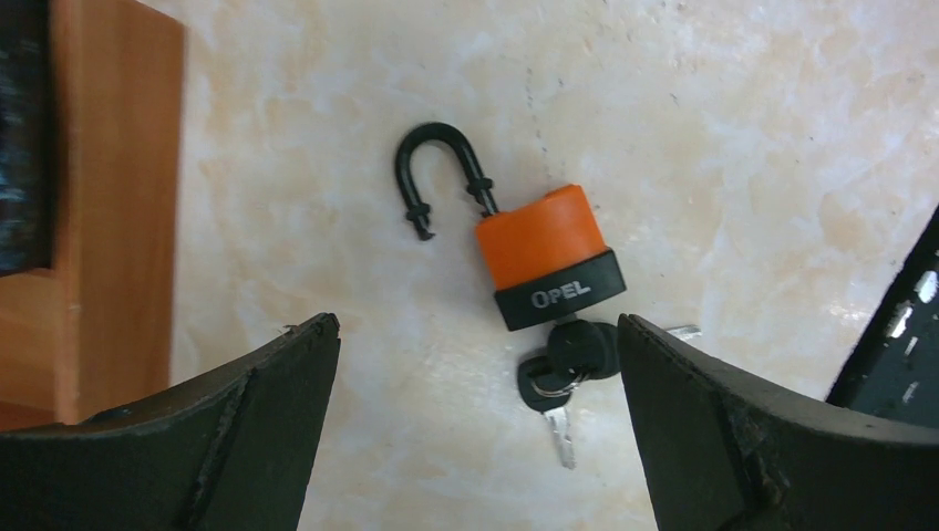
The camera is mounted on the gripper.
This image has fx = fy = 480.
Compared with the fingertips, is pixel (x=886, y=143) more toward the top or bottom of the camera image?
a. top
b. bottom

a

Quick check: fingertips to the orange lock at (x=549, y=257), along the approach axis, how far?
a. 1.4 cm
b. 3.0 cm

b

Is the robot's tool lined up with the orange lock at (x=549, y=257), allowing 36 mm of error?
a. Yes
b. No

a

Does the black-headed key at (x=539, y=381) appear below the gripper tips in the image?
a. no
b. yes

b

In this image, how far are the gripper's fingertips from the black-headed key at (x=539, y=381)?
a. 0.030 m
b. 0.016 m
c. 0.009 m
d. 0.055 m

d

